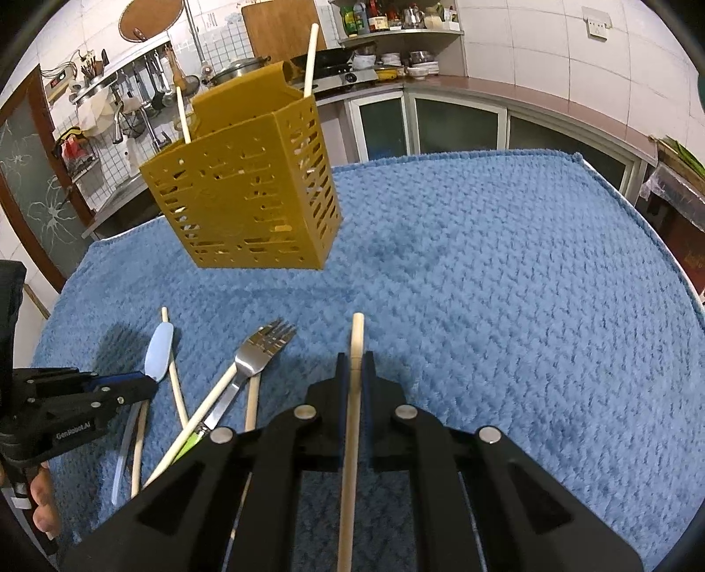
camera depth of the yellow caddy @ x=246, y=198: 180 millimeters.
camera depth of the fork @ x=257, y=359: 159 millimeters.
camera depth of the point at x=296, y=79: 1107 millimeters.
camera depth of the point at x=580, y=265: 174 millimeters.
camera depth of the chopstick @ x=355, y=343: 135 millimeters.
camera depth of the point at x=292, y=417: 72 millimeters.
